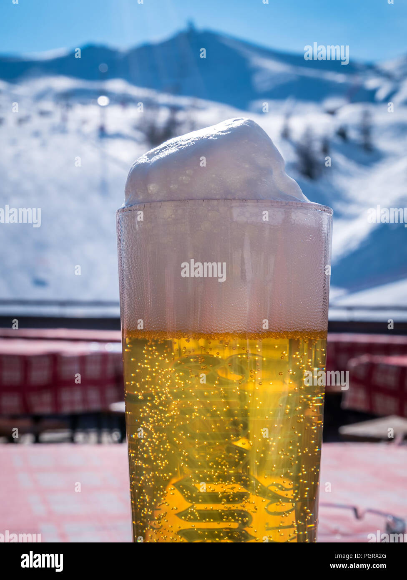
[INFO] the tall glass at pixel 224,366 physical width: 7.5 cm.
[INFO] the glass rim major axis length: 8.0 cm.
[INFO] grip width for the golden beer: 7.2 cm.
[INFO] the foam head at pixel 218,232 - width: 8.7 cm.
